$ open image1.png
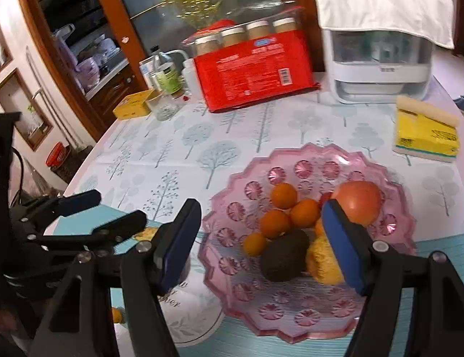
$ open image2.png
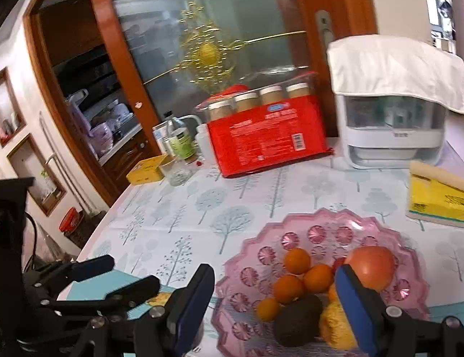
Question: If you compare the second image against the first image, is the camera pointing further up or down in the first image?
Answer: down

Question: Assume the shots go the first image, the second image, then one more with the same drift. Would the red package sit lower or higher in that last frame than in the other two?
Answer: lower

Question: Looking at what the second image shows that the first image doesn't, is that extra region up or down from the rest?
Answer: up

